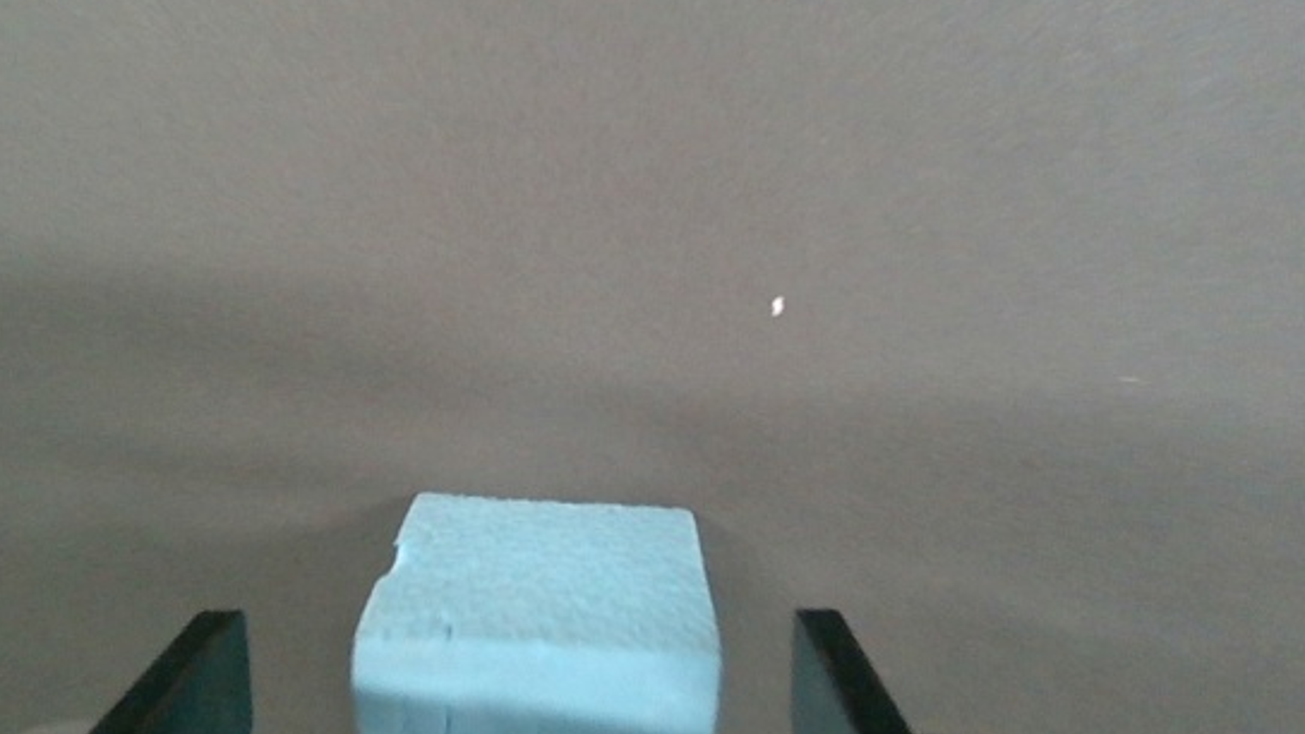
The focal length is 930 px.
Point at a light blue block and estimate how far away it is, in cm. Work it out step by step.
Position in the image: (538, 648)
Opposite edges: (356, 690), (716, 690)
Apparent size = 716 - 356 = 360 px
Physical size ≈ 5.5 cm
Distance from the camera = focal length × physical size / apparent size = 930 × 5.5 / 360 = 14.2 cm
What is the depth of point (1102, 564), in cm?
19.7
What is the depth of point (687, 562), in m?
0.17
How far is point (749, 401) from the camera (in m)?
0.19
